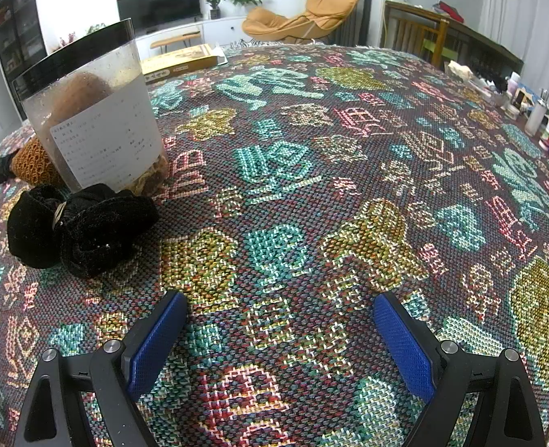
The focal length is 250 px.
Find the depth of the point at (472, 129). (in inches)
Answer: 9 inches
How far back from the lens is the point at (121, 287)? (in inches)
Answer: 5 inches
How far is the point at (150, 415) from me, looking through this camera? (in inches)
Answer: 3 inches
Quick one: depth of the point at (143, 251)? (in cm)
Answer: 13 centimeters
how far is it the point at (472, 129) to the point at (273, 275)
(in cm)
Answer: 31 centimeters
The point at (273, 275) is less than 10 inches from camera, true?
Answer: yes
